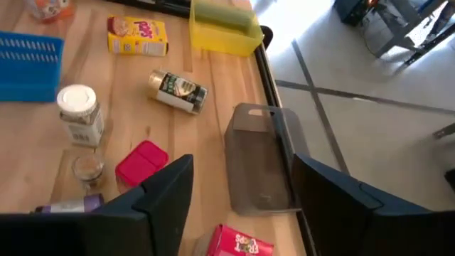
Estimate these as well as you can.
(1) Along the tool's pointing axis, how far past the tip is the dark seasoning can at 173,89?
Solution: 33.5 centimeters
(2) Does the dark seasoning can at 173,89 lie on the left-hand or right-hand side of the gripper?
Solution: Left
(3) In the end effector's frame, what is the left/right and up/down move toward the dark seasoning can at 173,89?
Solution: 11.1 centimeters left; 3.1 centimeters down
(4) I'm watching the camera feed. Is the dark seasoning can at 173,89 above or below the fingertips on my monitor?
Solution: Above
